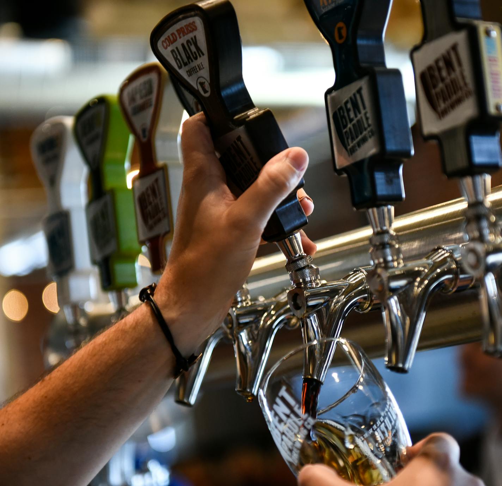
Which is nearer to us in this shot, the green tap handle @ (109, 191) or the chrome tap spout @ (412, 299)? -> chrome tap spout
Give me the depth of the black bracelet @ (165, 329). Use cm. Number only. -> 79.4
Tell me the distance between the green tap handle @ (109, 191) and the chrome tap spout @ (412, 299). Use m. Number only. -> 0.437
